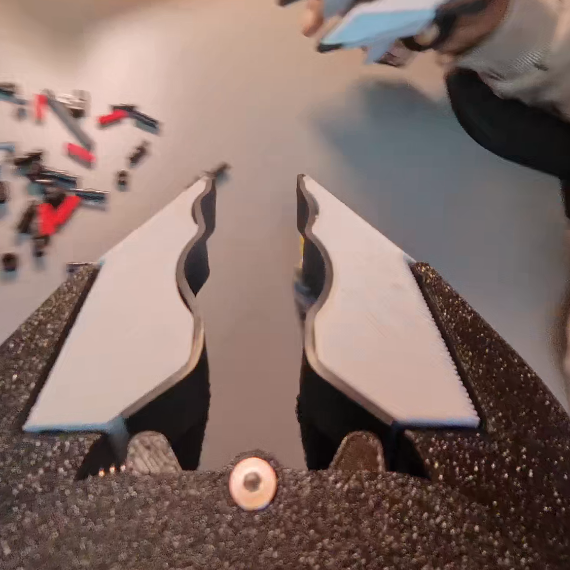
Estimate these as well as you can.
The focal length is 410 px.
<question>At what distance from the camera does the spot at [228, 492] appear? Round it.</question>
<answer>6 centimetres.</answer>
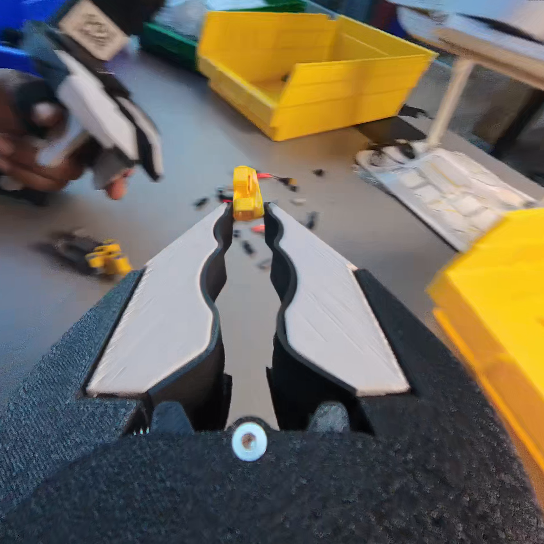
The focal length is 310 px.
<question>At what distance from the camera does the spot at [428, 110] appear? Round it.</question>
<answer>244 centimetres.</answer>
